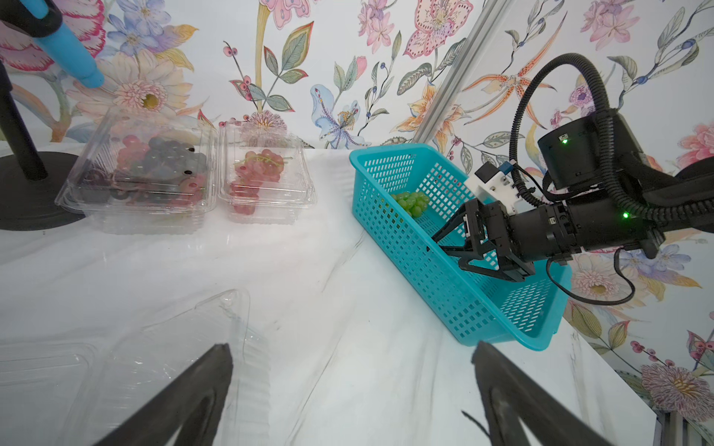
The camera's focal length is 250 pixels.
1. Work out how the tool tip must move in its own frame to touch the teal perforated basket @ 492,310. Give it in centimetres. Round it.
15 centimetres to the right, 12 centimetres down, 14 centimetres forward.
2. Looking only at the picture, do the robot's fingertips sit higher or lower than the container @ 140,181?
Lower.
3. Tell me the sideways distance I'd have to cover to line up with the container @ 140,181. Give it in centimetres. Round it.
23 centimetres to the left.
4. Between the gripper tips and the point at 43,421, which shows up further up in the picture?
The gripper tips.
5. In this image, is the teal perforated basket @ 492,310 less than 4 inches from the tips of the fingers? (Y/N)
N.
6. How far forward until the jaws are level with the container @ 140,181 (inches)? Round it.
Approx. 7 inches.
